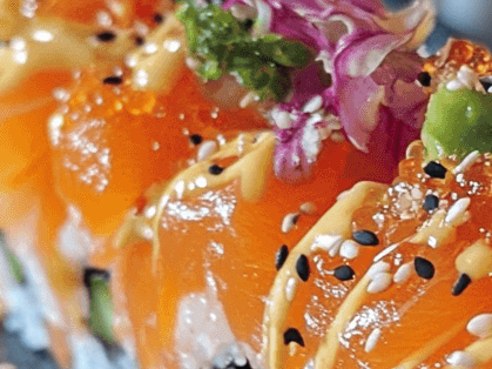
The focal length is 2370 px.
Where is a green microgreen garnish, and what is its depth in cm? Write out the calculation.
Position in the image: (238, 48)
Endpoints: (175, 13), (291, 78)
Size in the image = sqrt((291 - 175)**2 + (78 - 13)**2) = 133 px
Physical size ~ 1.9 cm
Distance = focal length * physical size / size in the image = 2370 * 1.9 / 133 = 33.9 cm
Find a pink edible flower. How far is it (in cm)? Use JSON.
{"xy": [337, 42], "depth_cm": 32.9}
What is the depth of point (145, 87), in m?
0.347
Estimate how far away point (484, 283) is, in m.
0.290
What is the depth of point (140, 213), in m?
0.345
